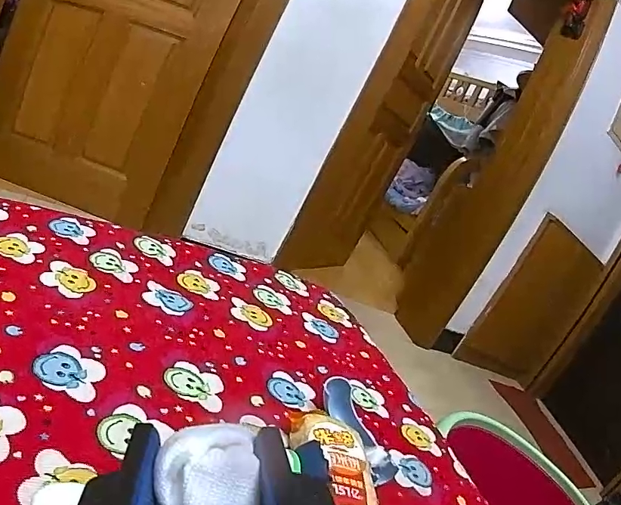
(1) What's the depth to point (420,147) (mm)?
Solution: about 4158 millimeters
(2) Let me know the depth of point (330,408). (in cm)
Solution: about 27.9 centimeters
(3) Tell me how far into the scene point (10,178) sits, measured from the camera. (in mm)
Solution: about 1538 millimeters
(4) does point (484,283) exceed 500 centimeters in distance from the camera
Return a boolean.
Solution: false
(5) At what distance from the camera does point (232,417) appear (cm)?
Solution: about 24.1 centimeters
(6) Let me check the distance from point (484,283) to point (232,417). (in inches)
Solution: about 83.9 inches
